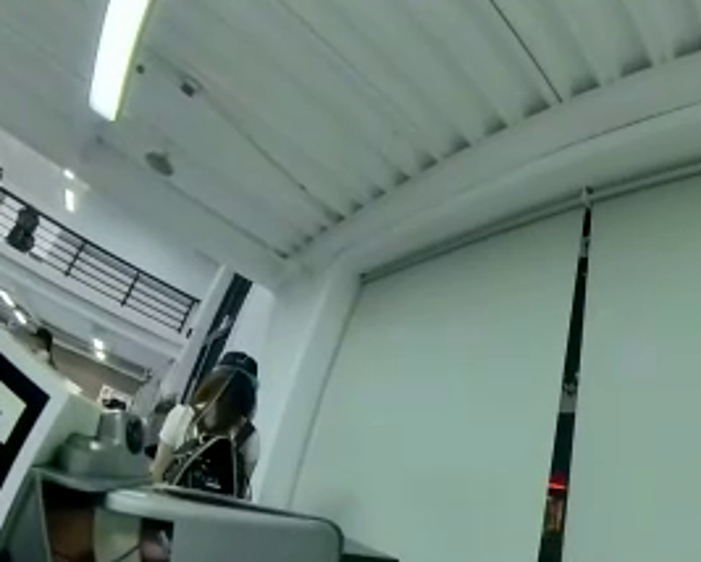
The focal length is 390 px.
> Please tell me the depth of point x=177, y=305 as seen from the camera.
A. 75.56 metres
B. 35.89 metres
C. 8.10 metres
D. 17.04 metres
C.
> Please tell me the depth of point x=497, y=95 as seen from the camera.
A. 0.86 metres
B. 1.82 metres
B.
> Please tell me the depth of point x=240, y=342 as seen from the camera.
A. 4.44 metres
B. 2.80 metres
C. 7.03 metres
A.
